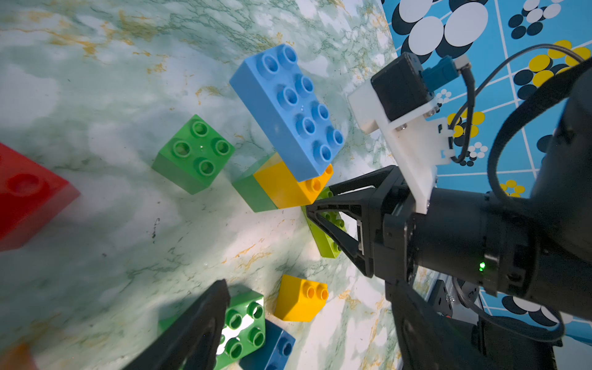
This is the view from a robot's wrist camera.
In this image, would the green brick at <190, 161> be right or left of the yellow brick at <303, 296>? left
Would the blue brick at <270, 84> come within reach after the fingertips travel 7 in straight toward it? yep
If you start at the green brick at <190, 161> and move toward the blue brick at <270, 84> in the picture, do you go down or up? up
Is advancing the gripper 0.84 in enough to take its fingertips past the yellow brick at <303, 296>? nope
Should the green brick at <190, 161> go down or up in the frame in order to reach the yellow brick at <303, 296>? down
